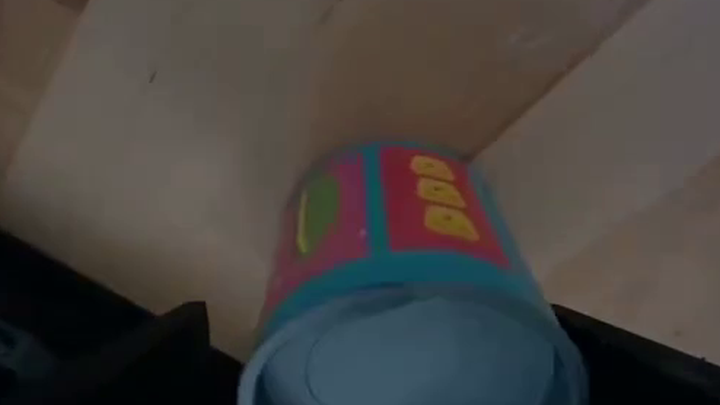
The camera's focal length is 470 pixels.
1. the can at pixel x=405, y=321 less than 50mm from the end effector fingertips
Yes
